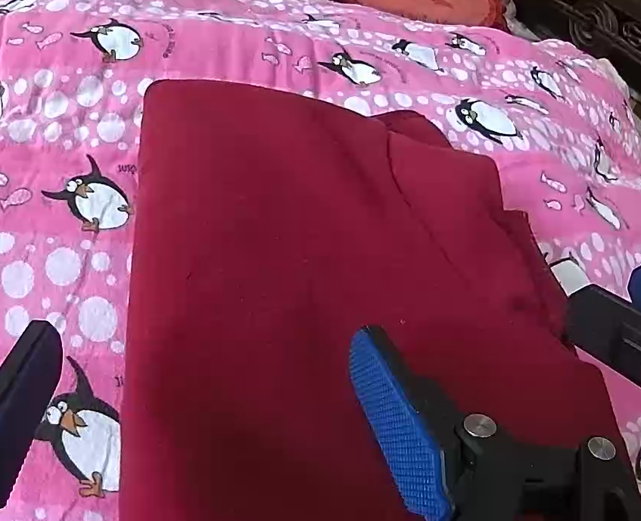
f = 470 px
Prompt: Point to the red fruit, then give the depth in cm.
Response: I can't find the red fruit in this picture.

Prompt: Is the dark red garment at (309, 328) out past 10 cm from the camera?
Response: Yes.

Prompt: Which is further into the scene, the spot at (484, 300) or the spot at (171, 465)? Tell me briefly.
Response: Farther: the spot at (484, 300)

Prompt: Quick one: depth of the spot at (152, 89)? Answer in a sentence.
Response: It's 22.8 cm away.

